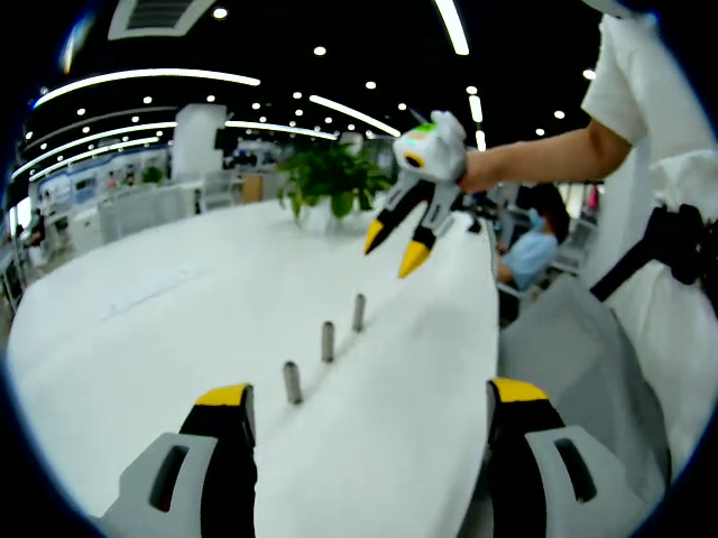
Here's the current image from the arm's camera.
| closest to lens, the spot at x=424, y=334 or the spot at x=182, y=152 | The spot at x=424, y=334 |
| the spot at x=202, y=355 z-depth | 0.24 m |
| the spot at x=217, y=173 camera range | 2.41 m |
